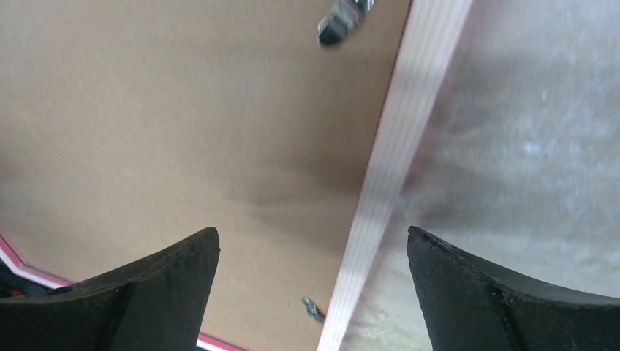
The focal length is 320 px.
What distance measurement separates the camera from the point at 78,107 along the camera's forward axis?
16.5 centimetres

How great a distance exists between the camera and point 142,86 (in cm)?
14.8

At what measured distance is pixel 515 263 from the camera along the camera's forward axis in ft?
0.495

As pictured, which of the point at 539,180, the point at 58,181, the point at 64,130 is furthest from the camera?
the point at 58,181

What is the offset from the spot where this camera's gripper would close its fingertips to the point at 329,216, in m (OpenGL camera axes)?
(0.009, 0.007, -0.016)

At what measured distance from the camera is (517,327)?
6.9cm

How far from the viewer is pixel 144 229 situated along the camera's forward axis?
215 millimetres

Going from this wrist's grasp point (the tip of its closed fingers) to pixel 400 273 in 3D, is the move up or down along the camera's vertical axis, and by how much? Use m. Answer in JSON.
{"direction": "down", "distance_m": 0.027}

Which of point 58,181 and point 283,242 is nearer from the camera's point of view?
point 283,242

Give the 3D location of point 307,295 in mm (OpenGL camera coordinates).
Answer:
(-6, -77, -210)

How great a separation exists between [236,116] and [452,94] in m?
0.090

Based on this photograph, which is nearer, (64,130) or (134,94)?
(134,94)

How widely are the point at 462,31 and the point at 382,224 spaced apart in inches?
3.59

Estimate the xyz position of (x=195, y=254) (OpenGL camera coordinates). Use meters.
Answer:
(-0.045, -0.028, -0.119)

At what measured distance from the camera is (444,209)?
144mm

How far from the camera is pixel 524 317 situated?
0.066 metres

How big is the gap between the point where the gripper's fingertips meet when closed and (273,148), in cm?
4.4

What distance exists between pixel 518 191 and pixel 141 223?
0.217 metres

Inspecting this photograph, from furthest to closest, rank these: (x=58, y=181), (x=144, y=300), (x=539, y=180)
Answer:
(x=58, y=181) → (x=539, y=180) → (x=144, y=300)

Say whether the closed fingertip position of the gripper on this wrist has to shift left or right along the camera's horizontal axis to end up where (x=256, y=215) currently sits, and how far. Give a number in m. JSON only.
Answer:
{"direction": "left", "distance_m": 0.031}

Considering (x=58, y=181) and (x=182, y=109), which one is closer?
(x=182, y=109)

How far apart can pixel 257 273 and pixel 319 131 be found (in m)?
0.118

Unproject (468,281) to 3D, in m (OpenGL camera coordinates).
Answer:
(0.043, -0.029, -0.090)

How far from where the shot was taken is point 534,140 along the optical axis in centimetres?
11.4

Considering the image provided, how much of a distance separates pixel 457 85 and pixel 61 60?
6.99 inches

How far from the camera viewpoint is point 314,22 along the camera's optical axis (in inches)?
4.33

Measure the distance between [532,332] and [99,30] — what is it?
0.598ft
